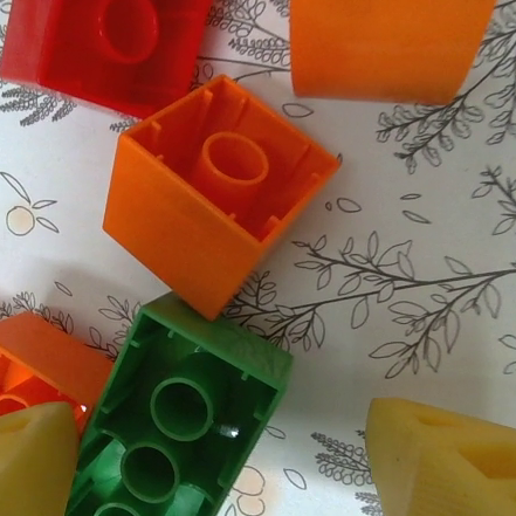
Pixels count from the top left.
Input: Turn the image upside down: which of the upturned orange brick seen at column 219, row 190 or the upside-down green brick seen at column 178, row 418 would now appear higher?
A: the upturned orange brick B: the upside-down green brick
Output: B
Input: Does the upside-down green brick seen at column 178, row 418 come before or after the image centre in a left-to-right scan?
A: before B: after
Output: A
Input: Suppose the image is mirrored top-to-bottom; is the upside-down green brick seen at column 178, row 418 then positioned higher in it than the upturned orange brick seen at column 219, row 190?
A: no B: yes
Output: B
